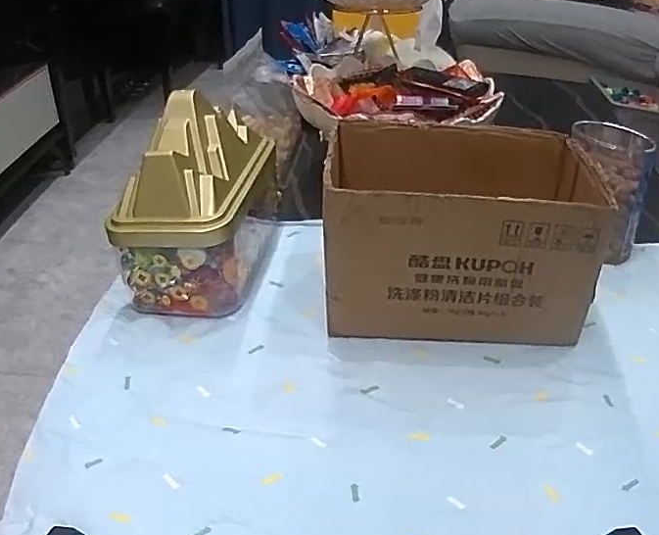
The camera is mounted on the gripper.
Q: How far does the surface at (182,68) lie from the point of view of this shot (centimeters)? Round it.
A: approx. 269 cm
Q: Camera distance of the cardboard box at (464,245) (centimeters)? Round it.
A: approx. 47 cm
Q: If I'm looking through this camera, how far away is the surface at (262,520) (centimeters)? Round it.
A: approx. 38 cm
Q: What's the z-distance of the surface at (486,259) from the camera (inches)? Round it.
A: approx. 19 in
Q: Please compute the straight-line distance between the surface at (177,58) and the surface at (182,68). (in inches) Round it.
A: approx. 13 in
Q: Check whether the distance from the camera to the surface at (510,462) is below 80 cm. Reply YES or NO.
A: YES
